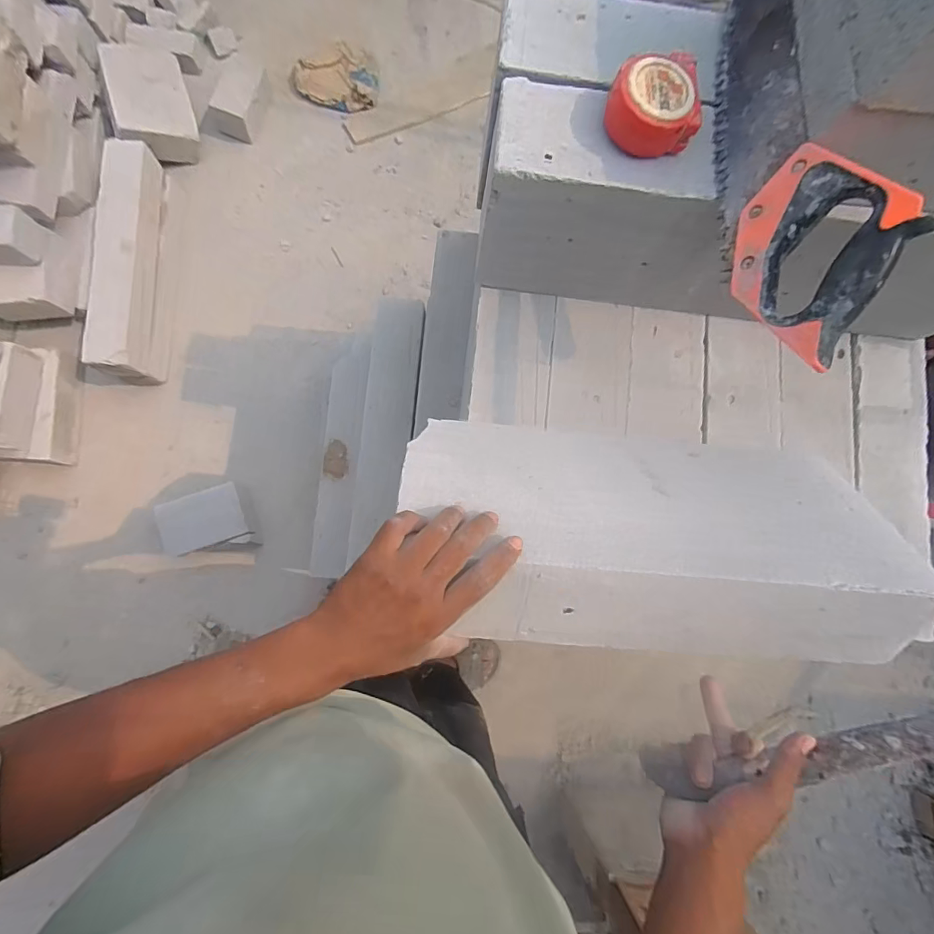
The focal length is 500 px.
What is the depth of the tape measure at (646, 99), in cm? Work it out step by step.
Endpoints: (652, 54), (652, 159)
True size ≈ 9.0 cm
Apparent size = 159 - 54 = 105 px
Depth = focal length · true size / apparent size = 500 · 9.0 / 105 = 42.9 cm
